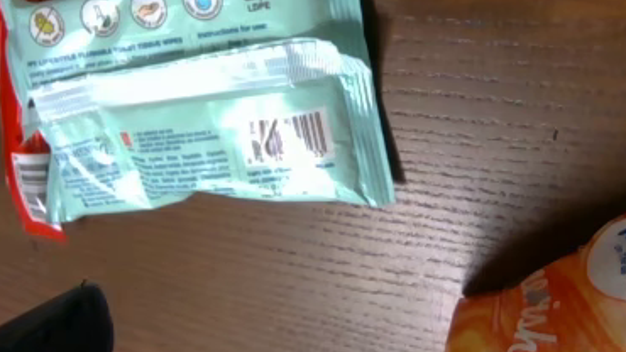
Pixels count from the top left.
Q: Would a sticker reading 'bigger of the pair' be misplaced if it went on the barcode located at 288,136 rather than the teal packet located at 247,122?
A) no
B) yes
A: B
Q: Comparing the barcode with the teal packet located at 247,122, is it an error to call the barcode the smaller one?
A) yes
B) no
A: B
